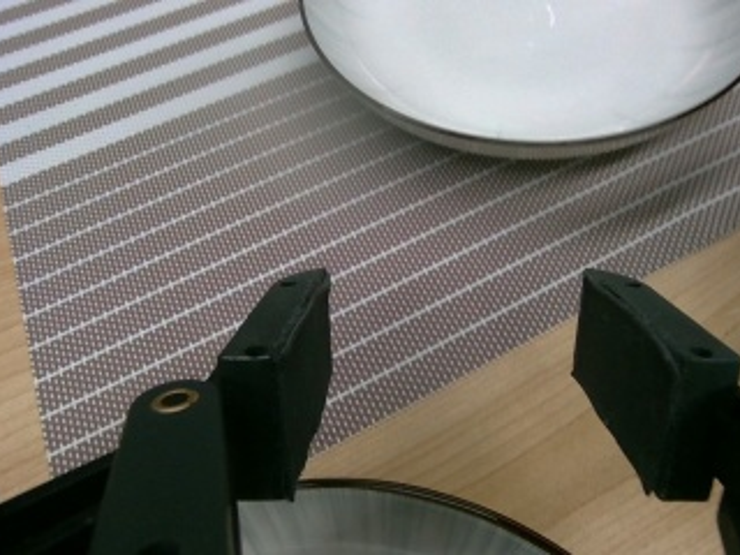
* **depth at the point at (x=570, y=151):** 15.5 cm
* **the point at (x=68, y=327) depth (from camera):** 17.8 cm
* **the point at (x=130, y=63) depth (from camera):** 23.4 cm
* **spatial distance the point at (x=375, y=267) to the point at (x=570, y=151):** 7.4 cm
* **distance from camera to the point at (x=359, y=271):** 17.4 cm
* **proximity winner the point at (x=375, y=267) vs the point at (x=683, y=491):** the point at (x=683, y=491)
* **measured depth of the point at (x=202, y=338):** 17.0 cm
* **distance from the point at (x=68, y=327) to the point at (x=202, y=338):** 4.8 cm
